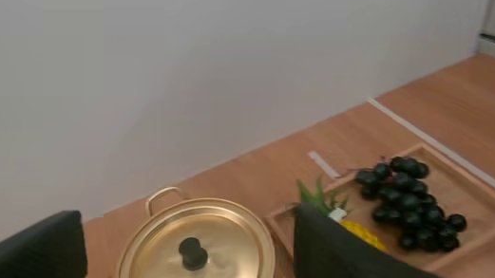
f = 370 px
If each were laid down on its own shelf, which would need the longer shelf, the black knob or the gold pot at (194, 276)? the gold pot
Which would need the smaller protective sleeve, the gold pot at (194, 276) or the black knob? the black knob
